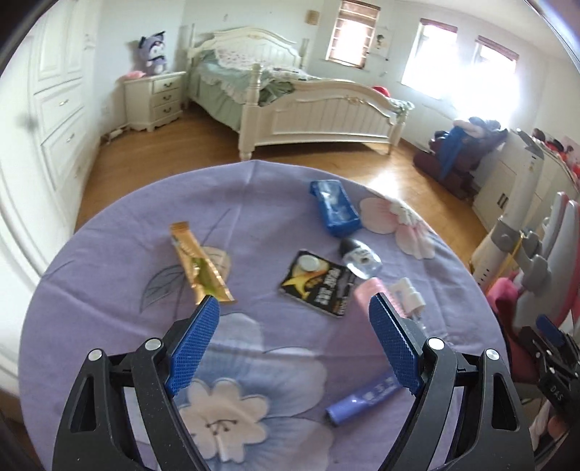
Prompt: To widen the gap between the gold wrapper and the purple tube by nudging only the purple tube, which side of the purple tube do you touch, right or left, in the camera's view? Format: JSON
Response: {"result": "left"}

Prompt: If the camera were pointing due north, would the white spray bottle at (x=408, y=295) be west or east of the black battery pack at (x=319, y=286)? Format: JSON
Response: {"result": "east"}

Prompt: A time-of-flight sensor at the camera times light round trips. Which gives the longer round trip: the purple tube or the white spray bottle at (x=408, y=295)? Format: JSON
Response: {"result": "the white spray bottle"}

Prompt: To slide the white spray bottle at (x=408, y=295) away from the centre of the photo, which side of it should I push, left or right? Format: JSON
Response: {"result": "left"}

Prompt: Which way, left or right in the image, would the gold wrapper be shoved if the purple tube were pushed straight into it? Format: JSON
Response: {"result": "left"}

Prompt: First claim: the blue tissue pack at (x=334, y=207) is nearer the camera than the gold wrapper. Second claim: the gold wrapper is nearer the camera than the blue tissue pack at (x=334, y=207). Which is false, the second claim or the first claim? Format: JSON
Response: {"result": "the first claim"}

